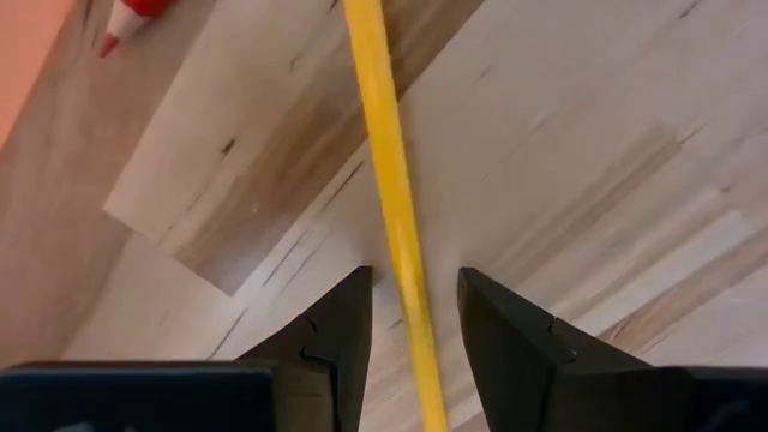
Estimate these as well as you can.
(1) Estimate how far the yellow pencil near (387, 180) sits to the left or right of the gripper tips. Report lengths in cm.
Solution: 1.0 cm left
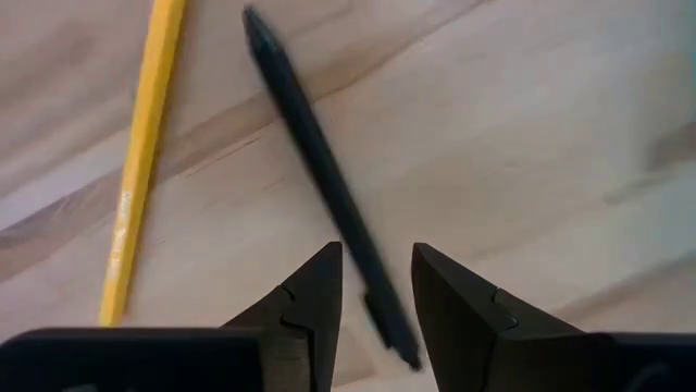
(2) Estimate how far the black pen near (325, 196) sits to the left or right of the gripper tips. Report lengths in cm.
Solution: 1.8 cm left
